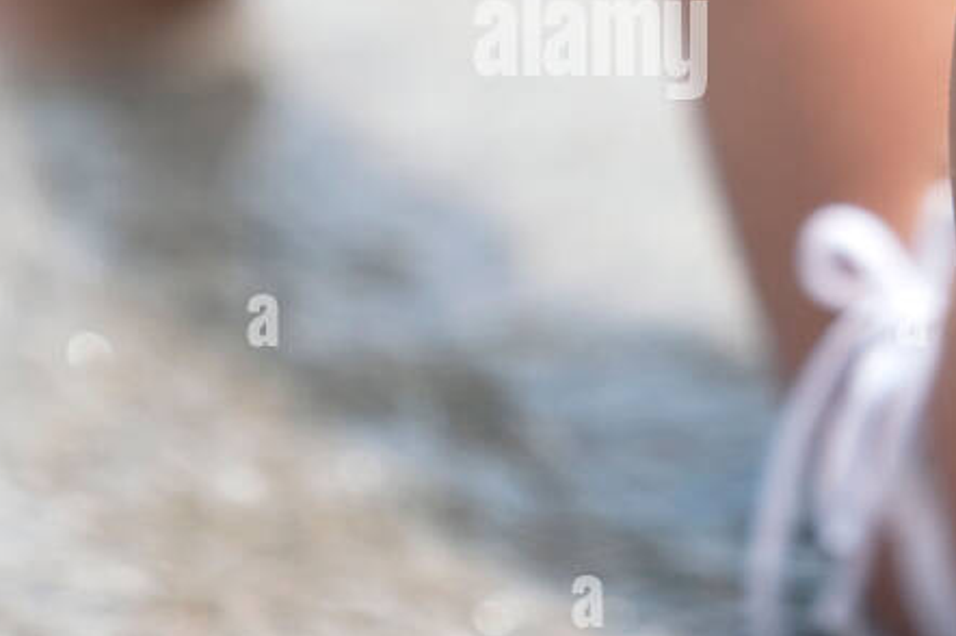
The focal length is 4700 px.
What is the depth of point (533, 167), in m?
1.937
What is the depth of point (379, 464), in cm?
160.3
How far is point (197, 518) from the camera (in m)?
1.536
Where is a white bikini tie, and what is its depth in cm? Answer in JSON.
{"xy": [866, 433], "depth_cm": 136.4}
